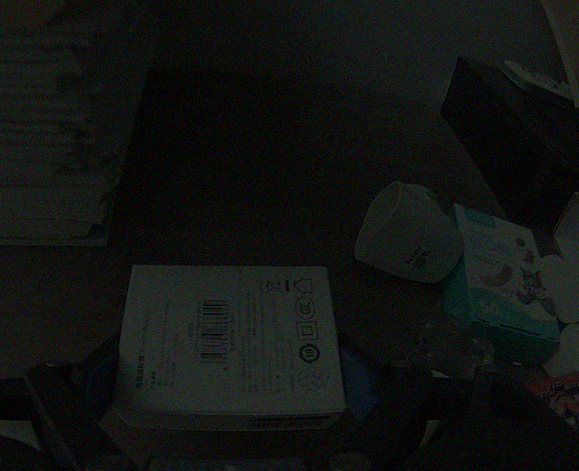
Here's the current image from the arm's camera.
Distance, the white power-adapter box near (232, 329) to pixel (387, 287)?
About 13.4cm.
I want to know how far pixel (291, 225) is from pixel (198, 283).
About 13.0cm.
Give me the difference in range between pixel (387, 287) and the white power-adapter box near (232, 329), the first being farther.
About 10.9cm.
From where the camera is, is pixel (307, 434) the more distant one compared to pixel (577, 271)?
No.
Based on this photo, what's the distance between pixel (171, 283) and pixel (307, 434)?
About 9.4cm.
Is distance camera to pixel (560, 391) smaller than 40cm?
Yes.
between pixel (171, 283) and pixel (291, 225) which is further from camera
Pixel (291, 225).
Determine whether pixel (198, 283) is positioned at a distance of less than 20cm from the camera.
Yes.
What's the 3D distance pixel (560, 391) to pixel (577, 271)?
About 15.5cm.
